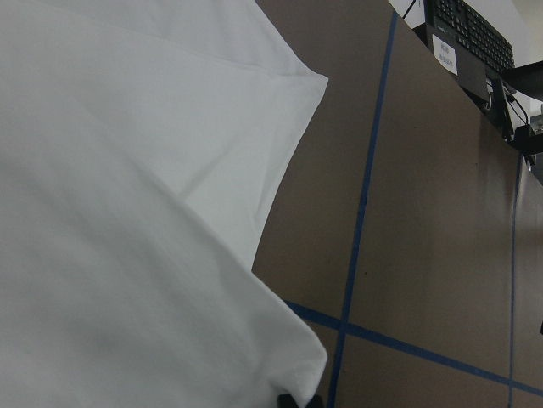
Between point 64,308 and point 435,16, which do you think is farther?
point 435,16

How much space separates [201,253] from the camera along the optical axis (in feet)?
0.836

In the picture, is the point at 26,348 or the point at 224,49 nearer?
the point at 26,348

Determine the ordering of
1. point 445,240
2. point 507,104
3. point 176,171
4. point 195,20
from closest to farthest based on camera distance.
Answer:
point 176,171 < point 195,20 < point 445,240 < point 507,104

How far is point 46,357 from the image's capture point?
0.672 feet

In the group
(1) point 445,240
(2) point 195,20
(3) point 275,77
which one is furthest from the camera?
(1) point 445,240

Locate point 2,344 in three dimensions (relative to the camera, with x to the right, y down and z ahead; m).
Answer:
(-0.133, 0.068, 0.194)

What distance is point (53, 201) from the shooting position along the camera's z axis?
0.722 ft

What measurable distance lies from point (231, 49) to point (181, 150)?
0.338 feet

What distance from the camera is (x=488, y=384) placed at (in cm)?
54.3

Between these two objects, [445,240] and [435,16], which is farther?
[435,16]

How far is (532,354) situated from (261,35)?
683mm

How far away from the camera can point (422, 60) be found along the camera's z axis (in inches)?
21.48

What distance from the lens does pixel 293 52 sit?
1.222 feet

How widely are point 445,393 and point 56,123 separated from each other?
48.8 centimetres

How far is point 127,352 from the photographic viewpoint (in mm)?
230

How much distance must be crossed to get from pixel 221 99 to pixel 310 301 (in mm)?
184

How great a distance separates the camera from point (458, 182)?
1.853 feet

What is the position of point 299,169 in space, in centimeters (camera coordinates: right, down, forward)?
(2.4, -3.3, 35.5)

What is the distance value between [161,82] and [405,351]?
35.9 cm

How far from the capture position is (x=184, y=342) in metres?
0.248

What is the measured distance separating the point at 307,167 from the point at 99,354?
22.6 cm

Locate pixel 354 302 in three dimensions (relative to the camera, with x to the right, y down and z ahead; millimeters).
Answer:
(79, 92, 380)
